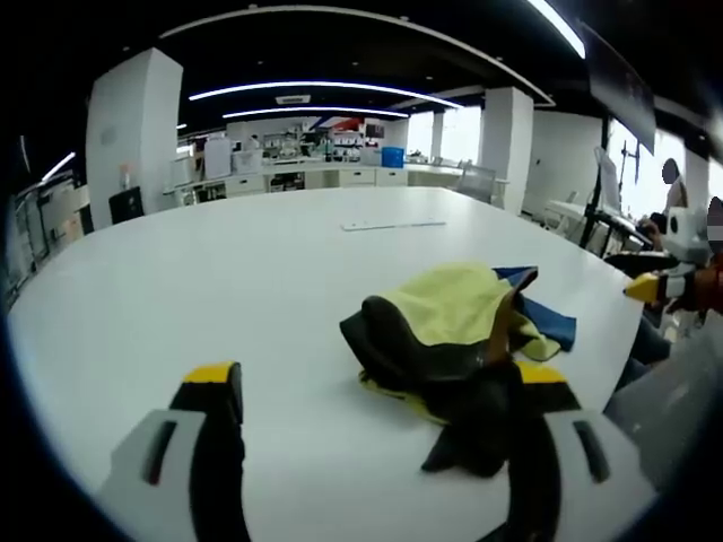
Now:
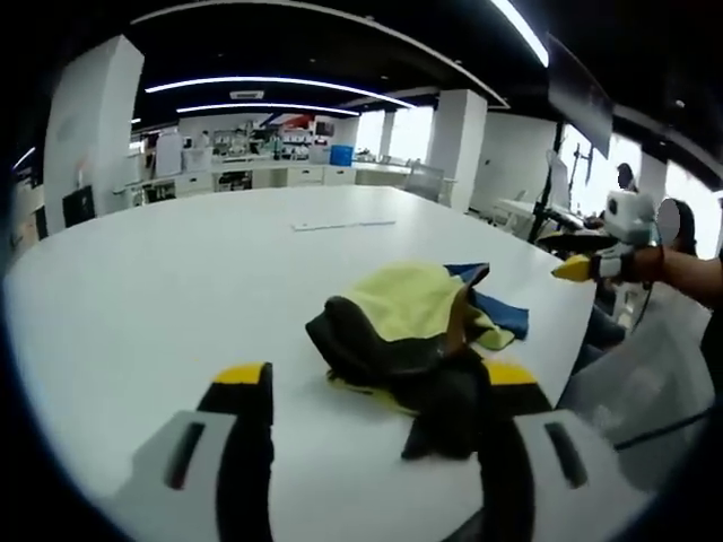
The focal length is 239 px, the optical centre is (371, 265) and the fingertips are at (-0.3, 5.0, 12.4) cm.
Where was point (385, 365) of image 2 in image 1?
[421, 371]
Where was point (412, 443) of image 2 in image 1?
[438, 453]
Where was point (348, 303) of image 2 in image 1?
[386, 303]
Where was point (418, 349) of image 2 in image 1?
[457, 356]
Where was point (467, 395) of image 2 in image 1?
[499, 403]
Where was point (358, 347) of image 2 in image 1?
[394, 350]
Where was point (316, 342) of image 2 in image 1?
[350, 342]
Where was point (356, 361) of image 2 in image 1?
[390, 365]
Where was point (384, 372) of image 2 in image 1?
[419, 377]
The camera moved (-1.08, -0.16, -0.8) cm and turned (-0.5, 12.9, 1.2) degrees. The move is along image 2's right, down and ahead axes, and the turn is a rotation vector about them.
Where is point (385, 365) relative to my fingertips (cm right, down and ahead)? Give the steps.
Same point in image 1: (421, 371)
Lens distortion: too large to triangulate
Estimated depth: about 18.3 cm
Right of the camera: about 1.1 cm
Down from the camera: about 8.2 cm
Offset = (right, down, depth) - fingertips = (1.1, 8.2, 18.3) - (-0.3, 5.0, 12.4) = (1.4, 3.2, 5.9) cm
Between the fingers? no
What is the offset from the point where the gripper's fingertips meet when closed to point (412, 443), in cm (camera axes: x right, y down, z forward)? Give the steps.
Same point in image 1: (438, 453)
Lens distortion: too large to triangulate
Estimated depth: about 14.2 cm
Right of the camera: about 3.1 cm
Down from the camera: about 13.5 cm
Offset = (right, down, depth) - fingertips = (3.1, 13.5, 14.2) - (-0.3, 5.0, 12.4) = (3.4, 8.5, 1.8) cm
Between the fingers? no
